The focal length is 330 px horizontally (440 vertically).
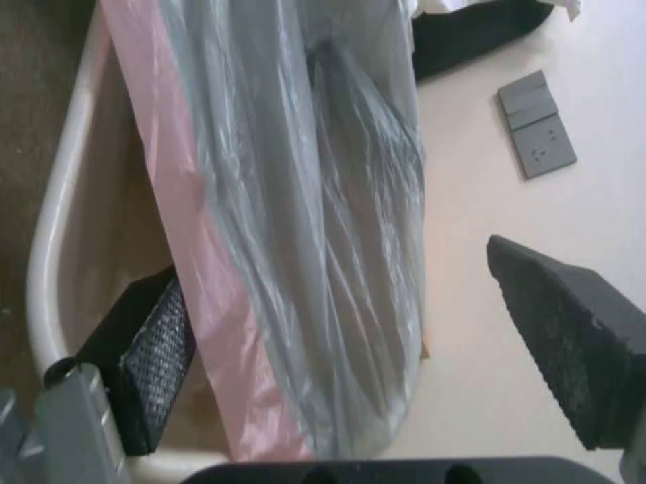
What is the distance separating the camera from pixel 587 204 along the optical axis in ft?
1.902

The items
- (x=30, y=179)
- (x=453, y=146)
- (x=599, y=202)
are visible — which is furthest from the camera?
(x=453, y=146)

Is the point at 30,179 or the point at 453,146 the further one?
the point at 453,146

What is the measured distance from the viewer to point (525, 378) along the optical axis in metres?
0.535

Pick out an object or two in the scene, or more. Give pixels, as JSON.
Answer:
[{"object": "trash can", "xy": [50, 255]}]

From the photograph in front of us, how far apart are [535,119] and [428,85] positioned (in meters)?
0.233

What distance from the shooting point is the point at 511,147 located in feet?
2.154

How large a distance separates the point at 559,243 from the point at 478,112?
261 mm

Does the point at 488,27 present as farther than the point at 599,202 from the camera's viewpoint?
Yes

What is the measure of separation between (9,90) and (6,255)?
18.3 centimetres

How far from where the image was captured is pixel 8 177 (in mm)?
428

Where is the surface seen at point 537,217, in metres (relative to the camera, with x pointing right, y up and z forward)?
(0.397, 0.035, 0.603)

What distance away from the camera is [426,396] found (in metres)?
0.583

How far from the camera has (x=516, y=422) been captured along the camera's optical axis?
0.523 meters

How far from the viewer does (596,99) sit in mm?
623

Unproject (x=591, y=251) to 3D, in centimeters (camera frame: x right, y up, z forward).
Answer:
(46.2, -1.2, 55.7)

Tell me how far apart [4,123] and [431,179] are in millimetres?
710

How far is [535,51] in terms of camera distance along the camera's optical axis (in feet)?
2.273
